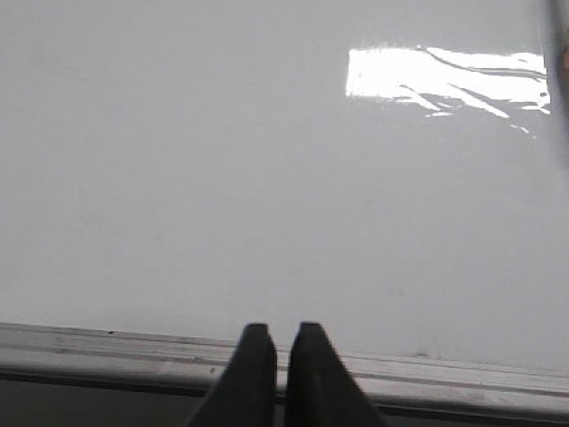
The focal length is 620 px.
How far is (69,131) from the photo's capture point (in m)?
0.31

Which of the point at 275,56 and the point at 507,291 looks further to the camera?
the point at 275,56

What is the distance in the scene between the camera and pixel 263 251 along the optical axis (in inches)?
11.65

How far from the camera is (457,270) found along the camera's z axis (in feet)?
0.96

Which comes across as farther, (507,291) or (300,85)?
(300,85)

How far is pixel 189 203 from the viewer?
0.30 meters

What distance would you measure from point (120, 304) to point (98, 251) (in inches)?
1.08

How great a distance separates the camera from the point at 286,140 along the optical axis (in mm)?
311

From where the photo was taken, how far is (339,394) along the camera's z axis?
8.8 cm

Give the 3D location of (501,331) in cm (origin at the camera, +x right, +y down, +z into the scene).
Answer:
(9.9, 5.4, 28.7)

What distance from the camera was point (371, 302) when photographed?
0.951 feet

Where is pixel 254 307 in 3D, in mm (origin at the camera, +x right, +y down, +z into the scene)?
(-14, 44, 289)

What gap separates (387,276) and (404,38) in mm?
128

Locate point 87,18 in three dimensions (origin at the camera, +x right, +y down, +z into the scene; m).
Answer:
(-0.105, -0.104, 0.328)

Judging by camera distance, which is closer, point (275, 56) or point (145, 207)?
point (145, 207)

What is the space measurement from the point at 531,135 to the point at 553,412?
13.2 centimetres

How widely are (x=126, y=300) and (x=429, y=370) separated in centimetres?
14.1

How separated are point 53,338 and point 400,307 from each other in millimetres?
158

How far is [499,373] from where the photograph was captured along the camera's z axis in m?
0.28

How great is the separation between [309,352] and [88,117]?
246mm

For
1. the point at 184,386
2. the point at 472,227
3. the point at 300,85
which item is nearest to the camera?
the point at 184,386

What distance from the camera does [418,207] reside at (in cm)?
30.3

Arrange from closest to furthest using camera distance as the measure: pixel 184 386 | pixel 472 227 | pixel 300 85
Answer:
pixel 184 386, pixel 472 227, pixel 300 85
